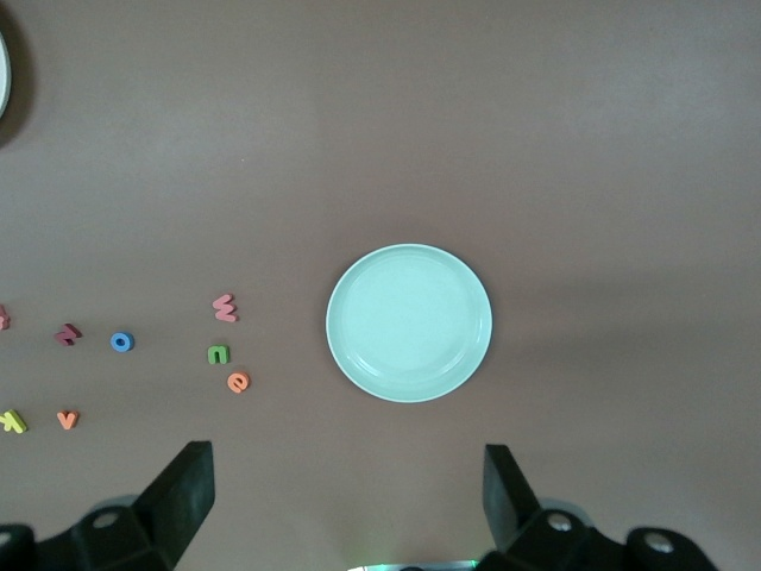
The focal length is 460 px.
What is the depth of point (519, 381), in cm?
58.9
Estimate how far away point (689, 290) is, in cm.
56.0
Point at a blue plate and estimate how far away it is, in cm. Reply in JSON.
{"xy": [408, 326], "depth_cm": 57.3}
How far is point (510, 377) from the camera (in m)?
0.588
